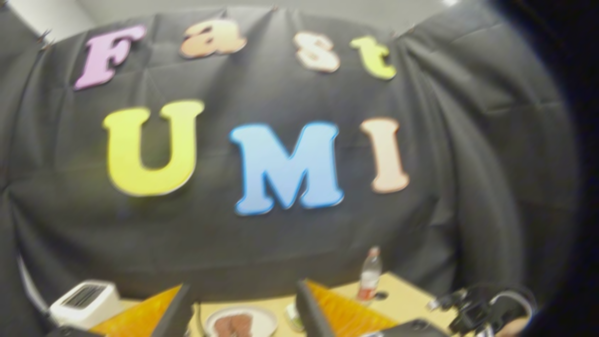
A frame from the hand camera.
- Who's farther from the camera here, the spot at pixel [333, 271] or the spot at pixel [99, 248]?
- the spot at pixel [333, 271]
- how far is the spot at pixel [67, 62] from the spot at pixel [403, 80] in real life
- 1.680 metres
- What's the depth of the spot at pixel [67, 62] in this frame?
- 0.509 metres
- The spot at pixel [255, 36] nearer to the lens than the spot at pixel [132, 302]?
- nope
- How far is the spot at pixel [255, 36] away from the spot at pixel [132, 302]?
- 1.333 metres
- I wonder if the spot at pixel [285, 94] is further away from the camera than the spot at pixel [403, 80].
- nope
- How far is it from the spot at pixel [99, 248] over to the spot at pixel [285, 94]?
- 0.927 metres
